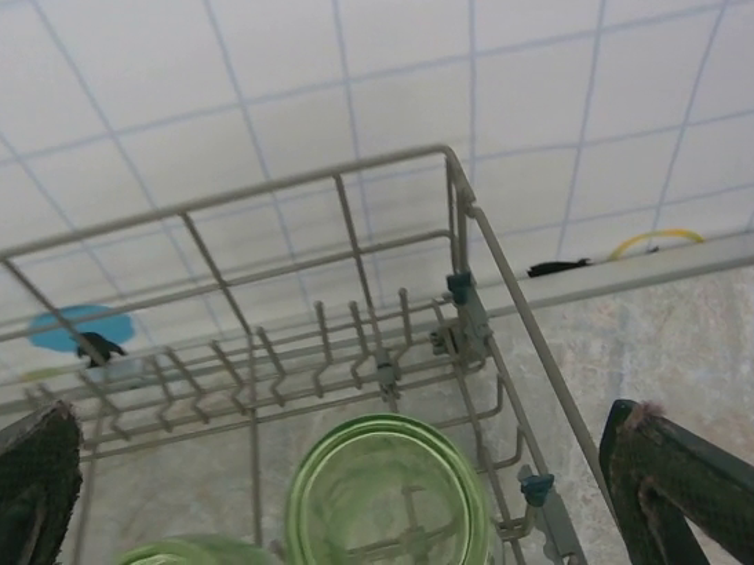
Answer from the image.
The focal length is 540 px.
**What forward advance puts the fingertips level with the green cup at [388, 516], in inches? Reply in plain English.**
Projected onto the approach axis, the distance from the fingertips to the green cup at [388, 516] comes to 5.1 in.

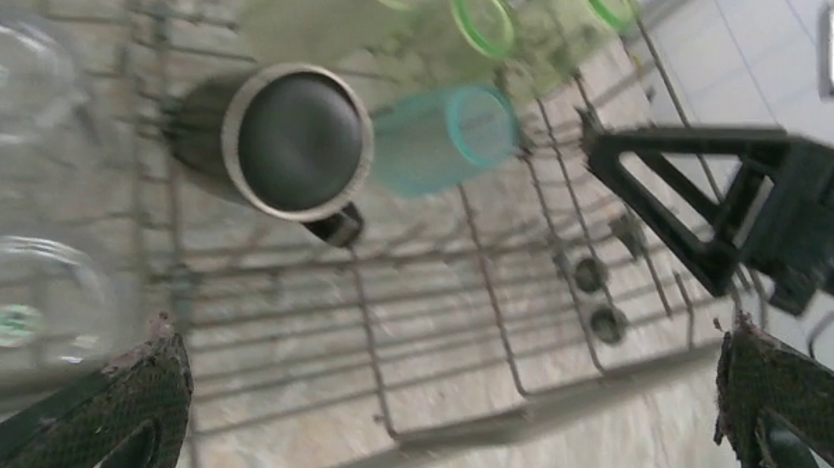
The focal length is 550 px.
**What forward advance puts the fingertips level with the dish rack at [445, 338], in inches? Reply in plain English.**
Projected onto the approach axis, the distance from the fingertips to the dish rack at [445, 338] comes to 9.6 in.

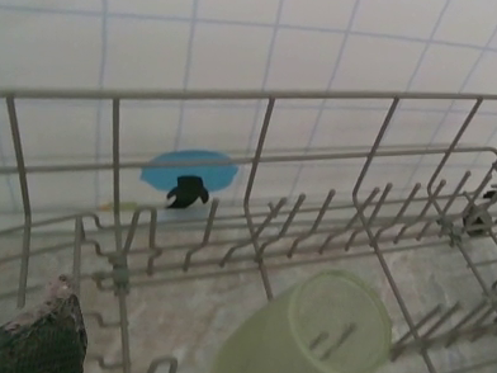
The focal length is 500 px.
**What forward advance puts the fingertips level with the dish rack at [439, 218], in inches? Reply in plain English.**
Projected onto the approach axis, the distance from the fingertips to the dish rack at [439, 218] comes to 13.7 in.

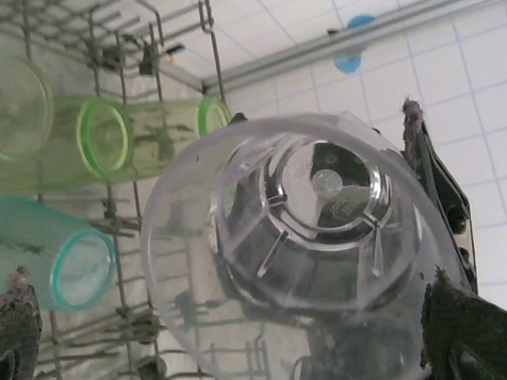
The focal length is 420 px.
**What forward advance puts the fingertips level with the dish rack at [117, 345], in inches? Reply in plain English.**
Projected onto the approach axis, the distance from the fingertips to the dish rack at [117, 345] comes to 9.2 in.

